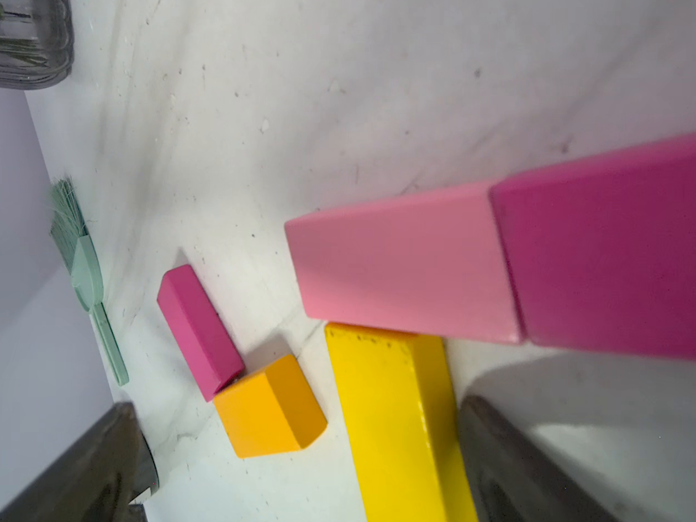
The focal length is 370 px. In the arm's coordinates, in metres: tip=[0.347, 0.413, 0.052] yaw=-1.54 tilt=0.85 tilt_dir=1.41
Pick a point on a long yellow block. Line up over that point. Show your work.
Long yellow block: pixel (397, 429)
Spot straight below the gripper: (347, 382)
Gap right in the picture ≈ 0.017 m
Gap up in the picture ≈ -0.004 m
Picture right, in the arm's axes = (cos(yaw), sin(yaw)) = (cos(-1.54), sin(-1.54)) = (0.031, -1.000)
Picture up, in the arm's axes = (-sin(yaw), cos(yaw)) = (1.000, 0.031)
Move = gap right × picture right + gap up × picture up = 0.017 × (0.031, -1.000) + (-0.004) × (1.000, 0.031) = (-0.003, -0.017) m
Target = tip + move = (0.347, 0.413) + (-0.003, -0.017) = (0.344, 0.396) m
Distance to move = √((-0.003)² + (-0.017)²) = 0.017 m
Lined up to begin with (within 0.02 m)? 0.017 < 0.02, so yes
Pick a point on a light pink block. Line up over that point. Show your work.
Light pink block: pixel (397, 269)
Spot straight below the gripper: (347, 382)
Gap right in the picture ≈ 0.013 m
Gap up in the picture ≈ 0.040 m
Picture right, in the arm's axes = (cos(yaw), sin(yaw)) = (cos(-1.54), sin(-1.54)) = (0.031, -1.000)
Picture up, in the arm's axes = (-sin(yaw), cos(yaw)) = (1.000, 0.031)
Move = gap right × picture right + gap up × picture up = 0.013 × (0.031, -1.000) + 0.040 × (1.000, 0.031) = (0.040, -0.012) m
Target = tip + move = (0.347, 0.413) + (0.040, -0.012) = (0.387, 0.401) m
Distance to move = √(0.040² + (-0.012)²) = 0.042 m
Lined up to begin with (within 0.02 m)? 0.042 ≥ 0.02, so no
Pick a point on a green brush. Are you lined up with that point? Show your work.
Green brush: pixel (85, 263)
Spot straight below the gripper: (347, 382)
Gap right in the picture ≈ -0.325 m
Gap up in the picture ≈ -0.083 m (as if seen from straight overhead; perspective puts the point's pixel above the landing spot)
Picture right, in the arm's axes = (cos(yaw), sin(yaw)) = (cos(-1.54), sin(-1.54)) = (0.031, -1.000)
Picture up, in the arm's axes = (-sin(yaw), cos(yaw)) = (1.000, 0.031)
Move = gap right × picture right + gap up × picture up = -0.325 × (0.031, -1.000) + (-0.083) × (1.000, 0.031) = (-0.093, 0.322) m
Target = tip + move = (0.347, 0.413) + (-0.093, 0.322) = (0.254, 0.735) m
Distance to move = √((-0.093)² + 0.322²) = 0.335 m
Lined up (within 0.02 m)? 0.335 ≥ 0.02, so no
